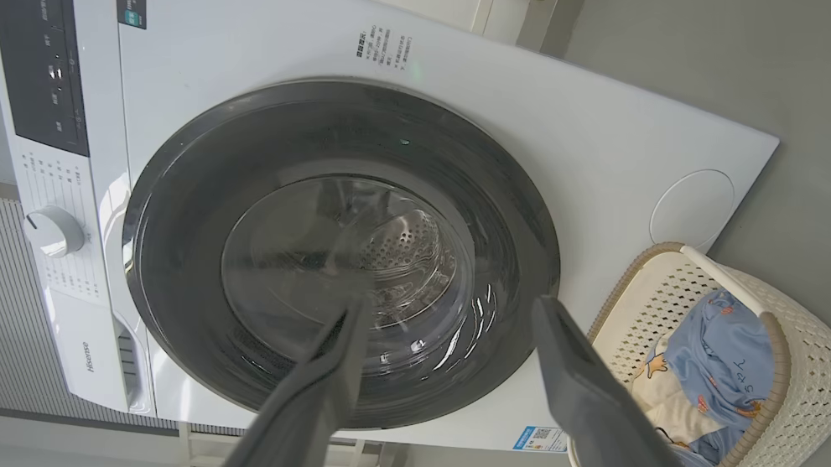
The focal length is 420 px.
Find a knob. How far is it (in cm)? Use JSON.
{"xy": [49, 225], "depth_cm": 41.0}
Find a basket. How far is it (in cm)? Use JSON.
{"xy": [672, 274], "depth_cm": 48.9}
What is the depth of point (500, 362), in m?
0.535
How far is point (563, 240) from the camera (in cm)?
49.2
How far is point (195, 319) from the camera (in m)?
0.471
